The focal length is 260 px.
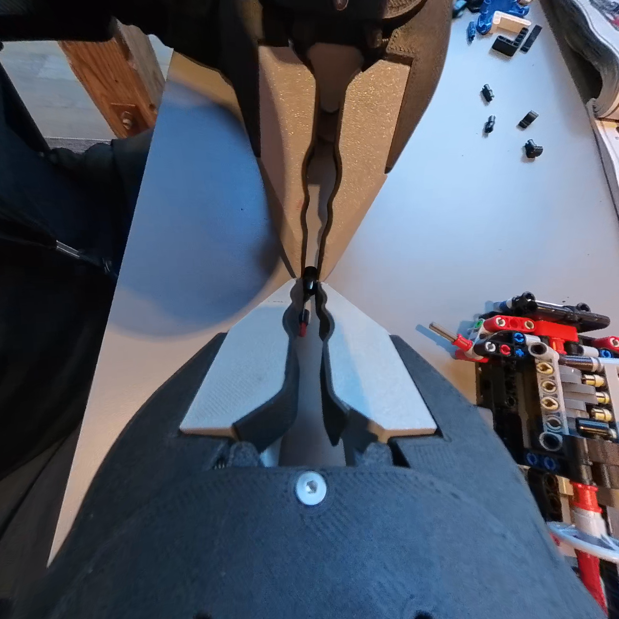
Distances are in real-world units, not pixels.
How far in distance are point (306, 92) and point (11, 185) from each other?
20.4cm

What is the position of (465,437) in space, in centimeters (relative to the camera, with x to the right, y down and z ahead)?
(3.8, 3.1, 6.3)

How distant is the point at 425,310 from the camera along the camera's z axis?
0.551 feet

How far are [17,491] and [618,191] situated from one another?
52.0cm

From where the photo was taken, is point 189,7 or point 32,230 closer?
point 32,230

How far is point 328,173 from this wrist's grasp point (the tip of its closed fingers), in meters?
0.10

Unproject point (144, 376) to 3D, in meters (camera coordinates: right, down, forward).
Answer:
(-0.090, 0.037, 0.142)

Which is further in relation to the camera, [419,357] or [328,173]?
[328,173]

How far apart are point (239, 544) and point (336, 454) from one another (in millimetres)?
105

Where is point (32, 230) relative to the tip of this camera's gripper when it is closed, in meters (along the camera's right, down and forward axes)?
(-0.174, -0.035, 0.011)

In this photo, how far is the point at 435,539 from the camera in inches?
1.71

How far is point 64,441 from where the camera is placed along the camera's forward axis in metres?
0.22

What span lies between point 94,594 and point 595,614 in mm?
75

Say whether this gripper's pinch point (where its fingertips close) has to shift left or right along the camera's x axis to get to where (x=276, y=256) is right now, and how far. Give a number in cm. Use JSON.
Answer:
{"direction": "left", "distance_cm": 2.1}

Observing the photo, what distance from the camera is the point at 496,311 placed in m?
0.16

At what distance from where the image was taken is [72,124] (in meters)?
1.07

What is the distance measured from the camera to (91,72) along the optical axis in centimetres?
75.6

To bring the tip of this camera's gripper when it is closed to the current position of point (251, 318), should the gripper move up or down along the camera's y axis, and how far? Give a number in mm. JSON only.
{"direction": "down", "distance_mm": 18}

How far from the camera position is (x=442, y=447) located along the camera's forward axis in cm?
6.1

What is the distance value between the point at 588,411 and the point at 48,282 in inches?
12.96

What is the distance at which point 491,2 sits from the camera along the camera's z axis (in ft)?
0.88

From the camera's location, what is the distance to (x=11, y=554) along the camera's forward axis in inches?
7.17

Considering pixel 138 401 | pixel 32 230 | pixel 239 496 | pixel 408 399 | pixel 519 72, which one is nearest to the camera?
pixel 239 496

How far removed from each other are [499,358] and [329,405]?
4.51 inches

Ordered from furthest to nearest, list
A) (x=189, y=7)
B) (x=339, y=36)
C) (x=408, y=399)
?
(x=189, y=7), (x=339, y=36), (x=408, y=399)

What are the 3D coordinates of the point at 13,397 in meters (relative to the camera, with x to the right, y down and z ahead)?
(-0.194, 0.057, 0.170)

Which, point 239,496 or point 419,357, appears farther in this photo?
point 419,357
